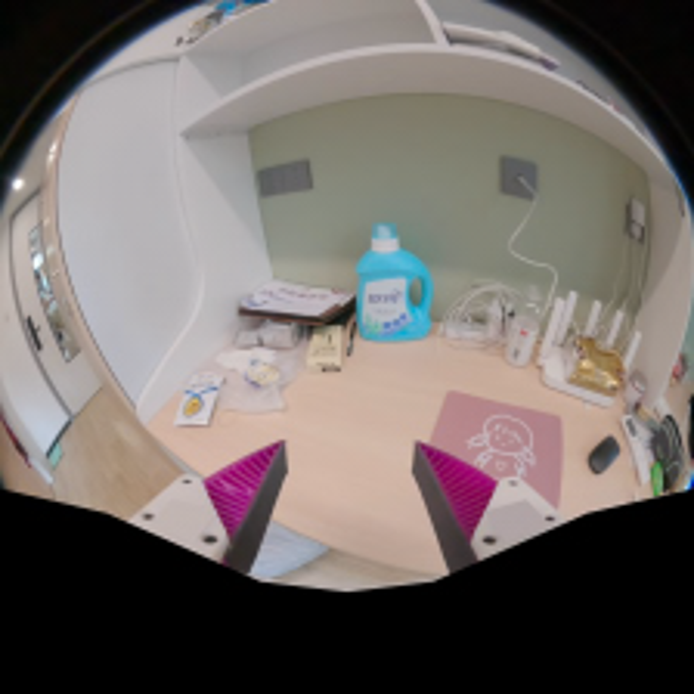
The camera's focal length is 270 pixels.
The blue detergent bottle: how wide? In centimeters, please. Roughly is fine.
16 cm
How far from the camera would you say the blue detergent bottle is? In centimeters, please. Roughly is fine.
61 cm
